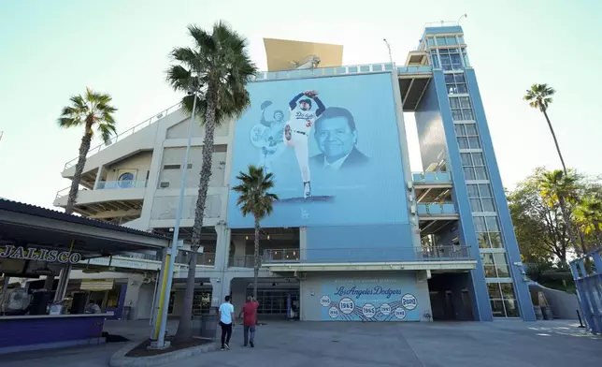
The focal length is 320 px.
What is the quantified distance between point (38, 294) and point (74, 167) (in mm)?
24986

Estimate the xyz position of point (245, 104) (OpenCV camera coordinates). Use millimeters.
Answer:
(-2815, -3998, 16000)

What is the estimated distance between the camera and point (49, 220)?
26.9 ft

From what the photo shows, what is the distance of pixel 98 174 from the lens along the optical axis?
106 feet

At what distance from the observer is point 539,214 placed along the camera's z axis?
1497 inches

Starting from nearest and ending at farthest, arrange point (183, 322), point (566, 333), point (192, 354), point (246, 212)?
point (192, 354)
point (183, 322)
point (566, 333)
point (246, 212)

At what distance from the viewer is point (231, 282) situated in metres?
27.0

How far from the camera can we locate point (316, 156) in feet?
94.3

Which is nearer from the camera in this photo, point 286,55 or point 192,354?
point 192,354

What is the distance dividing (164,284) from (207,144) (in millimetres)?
5770

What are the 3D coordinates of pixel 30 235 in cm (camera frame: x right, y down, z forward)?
(-964, 185, 1126)

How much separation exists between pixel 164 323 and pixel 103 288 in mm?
17796

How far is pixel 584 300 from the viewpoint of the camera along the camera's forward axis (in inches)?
548

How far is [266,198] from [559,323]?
20890mm

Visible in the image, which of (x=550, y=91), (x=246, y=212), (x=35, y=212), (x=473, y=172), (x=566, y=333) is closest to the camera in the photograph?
(x=35, y=212)

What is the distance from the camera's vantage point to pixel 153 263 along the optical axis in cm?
2423

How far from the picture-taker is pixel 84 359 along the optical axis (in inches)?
334

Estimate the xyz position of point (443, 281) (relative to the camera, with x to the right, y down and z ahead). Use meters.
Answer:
(13.32, 9.13, 29.53)

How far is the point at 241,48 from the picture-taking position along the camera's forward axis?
590 inches

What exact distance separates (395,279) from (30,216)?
22343mm

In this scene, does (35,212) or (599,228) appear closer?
(35,212)

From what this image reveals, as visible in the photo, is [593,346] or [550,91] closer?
[593,346]

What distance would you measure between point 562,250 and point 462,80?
24487 millimetres
